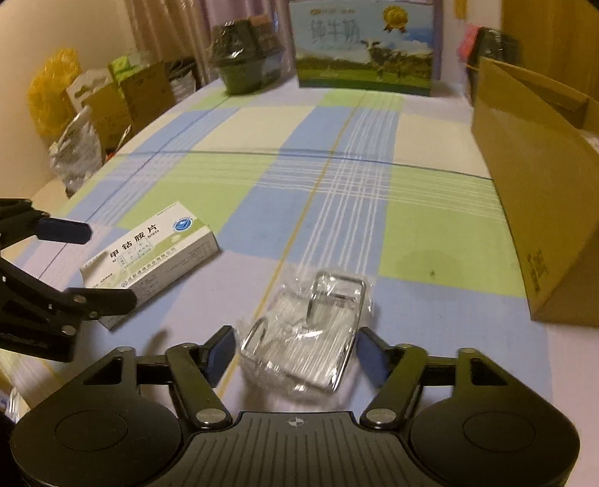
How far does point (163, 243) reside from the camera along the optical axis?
0.722 ft

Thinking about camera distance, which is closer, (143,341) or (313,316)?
(313,316)

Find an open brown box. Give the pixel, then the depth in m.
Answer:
(537, 196), 0.171 m

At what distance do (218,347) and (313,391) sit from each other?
5.1cm

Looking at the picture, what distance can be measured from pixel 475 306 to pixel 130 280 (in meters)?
0.259

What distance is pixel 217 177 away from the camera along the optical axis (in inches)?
13.11

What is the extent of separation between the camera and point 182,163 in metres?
0.377

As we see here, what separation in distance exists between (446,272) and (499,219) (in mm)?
104

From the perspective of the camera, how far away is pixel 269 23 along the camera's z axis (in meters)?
0.513

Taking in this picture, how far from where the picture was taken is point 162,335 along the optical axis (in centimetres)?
18.9

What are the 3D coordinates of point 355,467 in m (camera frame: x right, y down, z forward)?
(0.010, 0.040, 0.040)

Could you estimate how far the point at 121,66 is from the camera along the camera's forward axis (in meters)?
1.053

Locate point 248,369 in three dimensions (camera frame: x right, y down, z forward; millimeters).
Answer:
(-29, 70, 150)

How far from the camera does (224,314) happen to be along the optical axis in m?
0.198

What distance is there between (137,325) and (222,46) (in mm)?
534

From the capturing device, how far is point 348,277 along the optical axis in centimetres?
15.2

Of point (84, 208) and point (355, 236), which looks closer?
point (355, 236)

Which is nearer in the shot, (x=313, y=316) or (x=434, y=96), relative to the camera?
(x=313, y=316)
